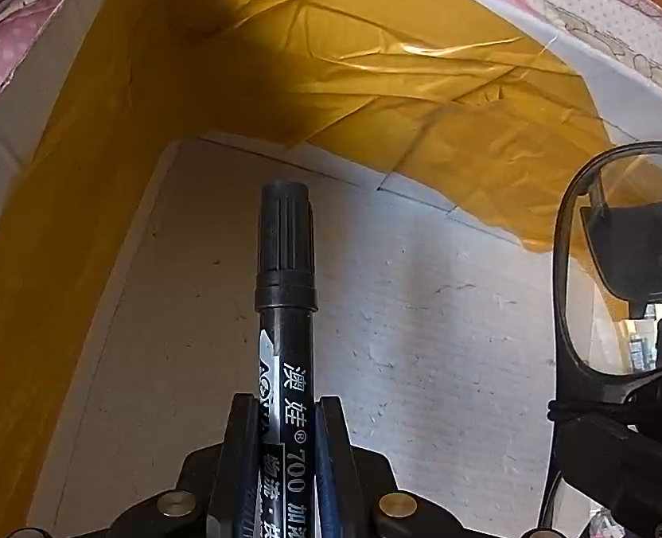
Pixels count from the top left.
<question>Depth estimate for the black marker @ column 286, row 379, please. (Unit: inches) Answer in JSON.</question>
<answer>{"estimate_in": 4.5}</answer>
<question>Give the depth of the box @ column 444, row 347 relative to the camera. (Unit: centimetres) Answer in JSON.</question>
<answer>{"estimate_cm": 20.3}</answer>
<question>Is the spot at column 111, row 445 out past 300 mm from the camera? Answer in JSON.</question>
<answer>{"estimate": false}</answer>
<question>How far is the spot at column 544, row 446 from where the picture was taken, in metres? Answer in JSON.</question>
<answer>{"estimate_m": 0.201}</answer>
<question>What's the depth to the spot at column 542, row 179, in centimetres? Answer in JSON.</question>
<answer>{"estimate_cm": 16.9}</answer>
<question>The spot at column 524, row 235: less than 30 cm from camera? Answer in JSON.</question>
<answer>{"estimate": true}</answer>
